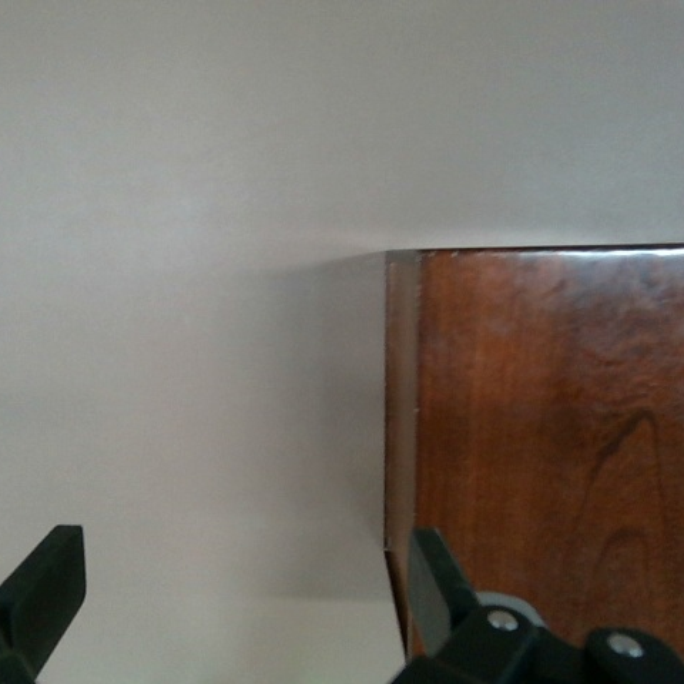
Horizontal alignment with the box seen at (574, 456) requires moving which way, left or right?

right

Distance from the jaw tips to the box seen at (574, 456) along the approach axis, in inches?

approx. 8.8 inches

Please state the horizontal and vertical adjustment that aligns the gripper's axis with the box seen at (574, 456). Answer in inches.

right: 8.6 inches and down: 1.4 inches

